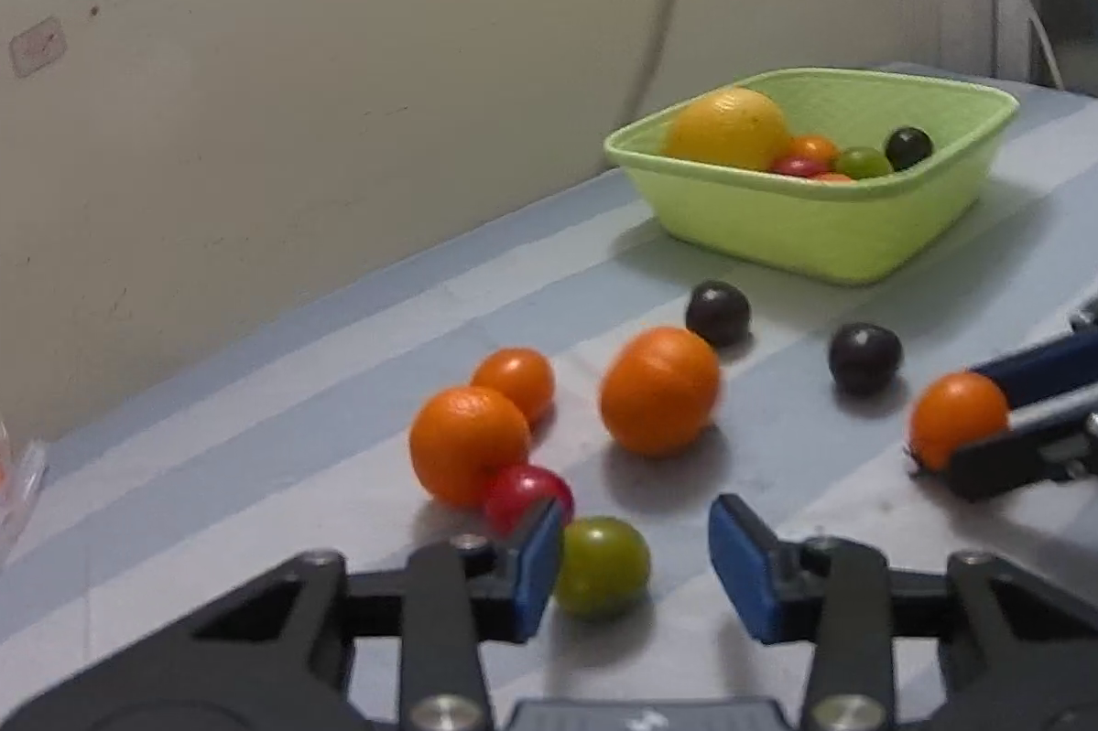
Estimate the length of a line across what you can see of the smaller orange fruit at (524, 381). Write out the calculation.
Physical size ≈ 2.7 cm
Edges: (489, 357), (552, 400)
Size in pixels = √((552 - 489)² + (400 - 357)²) = 76 px
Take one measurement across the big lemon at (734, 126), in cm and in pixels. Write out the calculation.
Physical size ≈ 5.9 cm
Edges: (675, 118), (790, 134)
Size in pixels = √((790 - 675)² + (134 - 118)²) = 116 px
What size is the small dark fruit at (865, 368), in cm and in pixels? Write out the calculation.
Physical size ≈ 2.5 cm
Edges: (865, 323), (865, 396)
Size in pixels = 396 - 323 = 73 px
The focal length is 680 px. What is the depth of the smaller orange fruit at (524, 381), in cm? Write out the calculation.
Depth = focal length × physical size / size in pixels = 680 × 2.7 / 76 = 24.2 cm
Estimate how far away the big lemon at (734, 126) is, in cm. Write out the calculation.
Depth = focal length × physical size / size in pixels = 680 × 5.9 / 116 = 34.6 cm
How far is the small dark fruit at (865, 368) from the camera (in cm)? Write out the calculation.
Depth = focal length × physical size / size in pixels = 680 × 2.5 / 73 = 23.3 cm
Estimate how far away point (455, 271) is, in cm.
37.2
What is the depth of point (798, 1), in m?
0.511
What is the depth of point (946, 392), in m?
0.179
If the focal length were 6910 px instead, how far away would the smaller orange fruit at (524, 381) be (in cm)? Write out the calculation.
Depth = focal length × physical size / size in pixels = 6910 × 2.7 / 76 = 245.5 cm
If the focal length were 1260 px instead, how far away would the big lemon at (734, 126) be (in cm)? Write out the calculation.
Depth = focal length × physical size / size in pixels = 1260 × 5.9 / 116 = 64.1 cm
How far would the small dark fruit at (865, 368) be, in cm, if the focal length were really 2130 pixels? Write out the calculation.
Depth = focal length × physical size / size in pixels = 2130 × 2.5 / 73 = 72.9 cm
